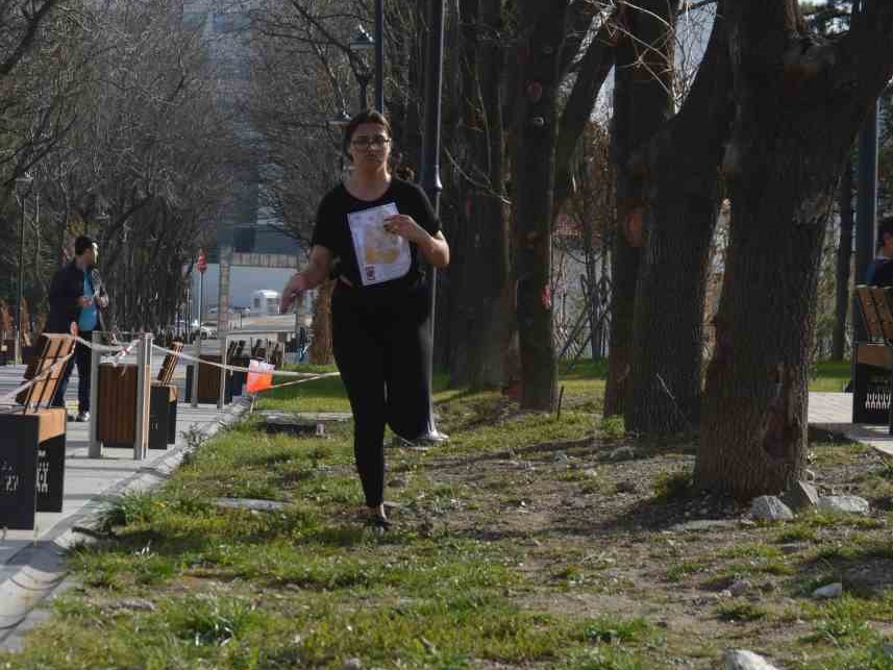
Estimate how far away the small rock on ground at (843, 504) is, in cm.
1252.3
